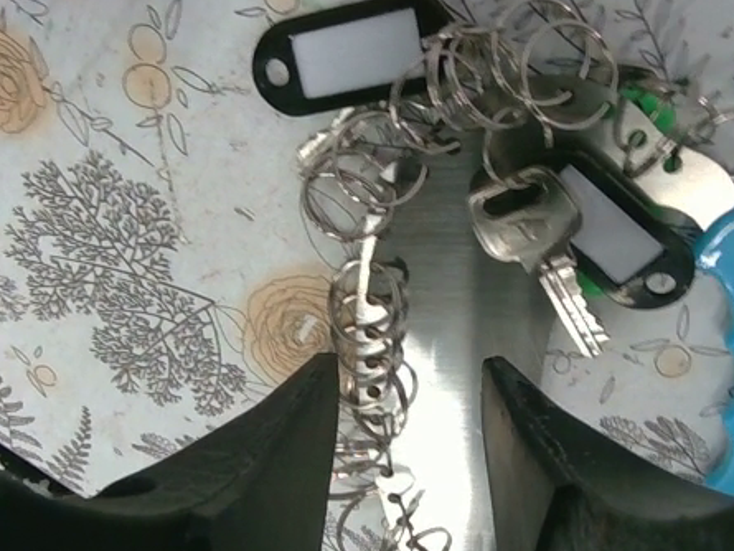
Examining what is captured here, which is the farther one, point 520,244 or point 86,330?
point 86,330

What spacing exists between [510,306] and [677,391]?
50mm

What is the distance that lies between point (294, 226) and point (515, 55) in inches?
2.74

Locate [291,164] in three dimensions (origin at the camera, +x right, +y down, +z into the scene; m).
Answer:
(-0.019, -0.028, 0.164)

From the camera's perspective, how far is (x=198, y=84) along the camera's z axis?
0.532 feet

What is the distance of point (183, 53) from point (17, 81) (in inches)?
1.87

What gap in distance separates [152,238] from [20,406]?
0.08m

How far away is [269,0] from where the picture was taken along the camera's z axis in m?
0.15

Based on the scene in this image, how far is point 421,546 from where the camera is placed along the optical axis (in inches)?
8.00

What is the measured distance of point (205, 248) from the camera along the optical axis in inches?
7.05

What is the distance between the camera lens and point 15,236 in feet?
0.63

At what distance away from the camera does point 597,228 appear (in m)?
0.14

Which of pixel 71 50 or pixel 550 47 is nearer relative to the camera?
pixel 550 47

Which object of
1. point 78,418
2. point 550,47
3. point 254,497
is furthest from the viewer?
point 78,418

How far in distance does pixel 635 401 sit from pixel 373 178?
9.1 cm

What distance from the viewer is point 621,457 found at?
85mm

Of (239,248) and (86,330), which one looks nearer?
(239,248)

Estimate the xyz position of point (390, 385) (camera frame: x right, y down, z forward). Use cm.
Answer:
(0.6, 3.0, 17.7)

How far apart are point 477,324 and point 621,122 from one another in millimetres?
62

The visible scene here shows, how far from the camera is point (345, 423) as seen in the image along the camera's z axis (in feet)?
0.63

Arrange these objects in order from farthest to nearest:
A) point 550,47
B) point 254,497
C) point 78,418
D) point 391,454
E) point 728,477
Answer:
point 78,418, point 391,454, point 728,477, point 550,47, point 254,497

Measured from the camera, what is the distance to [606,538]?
0.166 feet

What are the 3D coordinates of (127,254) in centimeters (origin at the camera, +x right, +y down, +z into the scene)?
(-6.7, -0.6, 18.5)
